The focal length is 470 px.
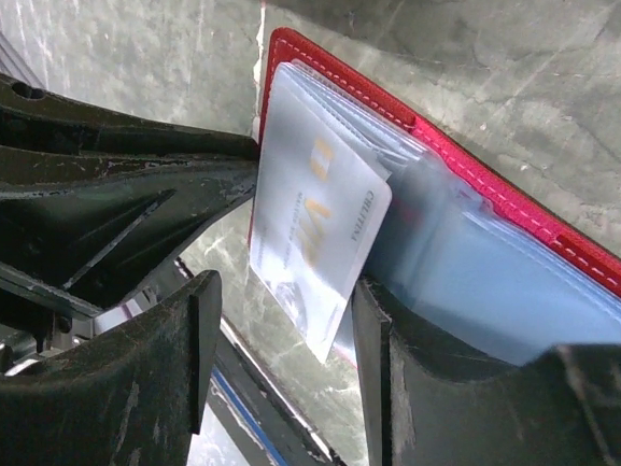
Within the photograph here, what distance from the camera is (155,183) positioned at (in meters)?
0.150

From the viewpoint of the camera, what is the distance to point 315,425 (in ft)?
0.776

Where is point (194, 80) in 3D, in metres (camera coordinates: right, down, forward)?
(-0.052, -0.068, 0.204)

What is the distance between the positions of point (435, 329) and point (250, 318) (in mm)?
172

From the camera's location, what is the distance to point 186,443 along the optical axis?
10.4 centimetres

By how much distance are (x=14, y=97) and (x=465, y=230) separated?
138 mm

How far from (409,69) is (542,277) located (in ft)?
0.192

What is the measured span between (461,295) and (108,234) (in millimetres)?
114

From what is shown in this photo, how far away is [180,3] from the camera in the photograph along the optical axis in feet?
0.623

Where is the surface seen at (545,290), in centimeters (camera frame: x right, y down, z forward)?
(5.0, 1.2, 10.0)

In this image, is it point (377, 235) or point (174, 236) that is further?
point (174, 236)

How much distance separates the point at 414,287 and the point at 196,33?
0.451 ft

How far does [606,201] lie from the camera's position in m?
0.092

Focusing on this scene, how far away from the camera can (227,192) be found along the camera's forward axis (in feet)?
0.550

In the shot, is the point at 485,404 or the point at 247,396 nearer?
the point at 485,404

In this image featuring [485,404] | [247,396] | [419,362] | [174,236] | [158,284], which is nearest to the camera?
[485,404]

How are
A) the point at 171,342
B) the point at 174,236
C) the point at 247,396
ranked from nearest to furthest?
the point at 171,342 → the point at 174,236 → the point at 247,396

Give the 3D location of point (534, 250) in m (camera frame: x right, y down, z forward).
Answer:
(0.048, 0.004, 0.100)

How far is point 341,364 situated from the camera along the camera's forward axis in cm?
19.4

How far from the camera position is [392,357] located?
8.2 centimetres

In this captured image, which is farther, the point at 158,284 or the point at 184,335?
the point at 158,284

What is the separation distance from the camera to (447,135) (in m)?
0.115

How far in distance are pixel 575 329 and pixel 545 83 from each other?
0.051 meters
